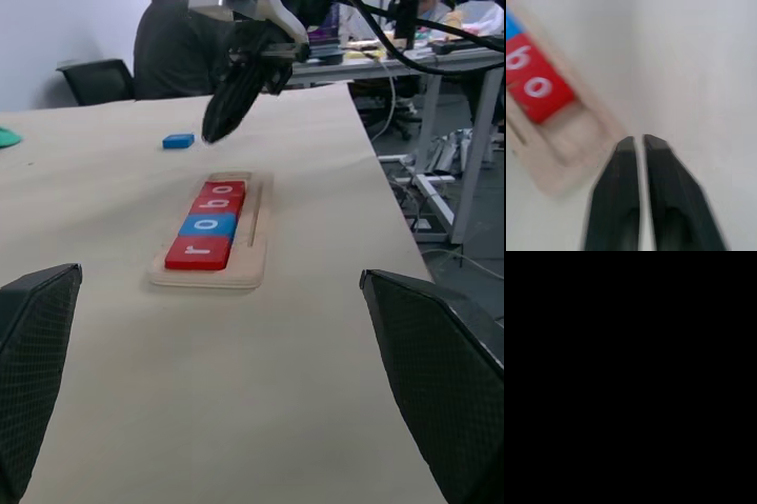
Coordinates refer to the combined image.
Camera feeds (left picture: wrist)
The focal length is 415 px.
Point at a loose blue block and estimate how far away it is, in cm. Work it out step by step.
Position in the image: (178, 140)
Endpoints: (162, 141), (194, 141)
Span in pixels = 194 - 162 = 32 px
Physical span ≈ 3.5 cm
Depth = focal length * physical span / span in pixels = 415 * 3.5 / 32 = 45.4 cm
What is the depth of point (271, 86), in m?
0.32
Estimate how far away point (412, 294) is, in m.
0.08
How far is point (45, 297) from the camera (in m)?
0.08
